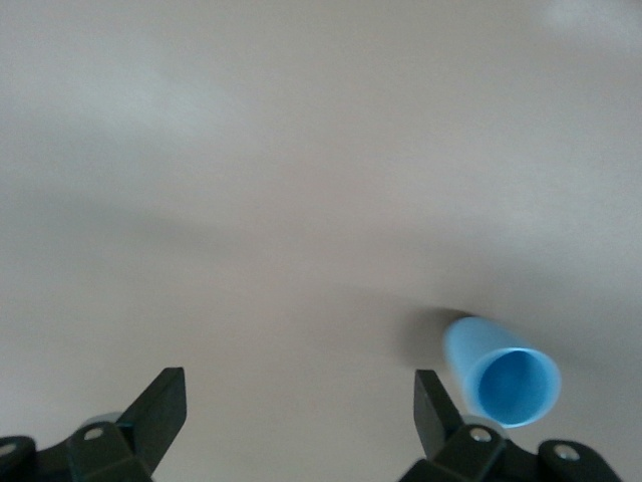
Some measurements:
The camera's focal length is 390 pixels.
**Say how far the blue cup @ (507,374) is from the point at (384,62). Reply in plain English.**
That's roughly 33cm.

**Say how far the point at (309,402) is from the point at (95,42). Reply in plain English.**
That's roughly 45cm.

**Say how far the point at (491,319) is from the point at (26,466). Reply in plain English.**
That's roughly 43cm.

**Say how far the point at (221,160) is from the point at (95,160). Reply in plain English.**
That's roughly 13cm.

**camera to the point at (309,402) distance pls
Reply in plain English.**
Around 45cm.

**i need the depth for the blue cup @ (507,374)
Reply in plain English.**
About 39cm from the camera.

